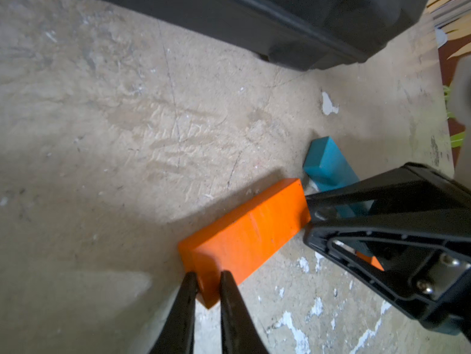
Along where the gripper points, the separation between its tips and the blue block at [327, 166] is 3.0 inches.
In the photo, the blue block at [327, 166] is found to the right of the gripper.
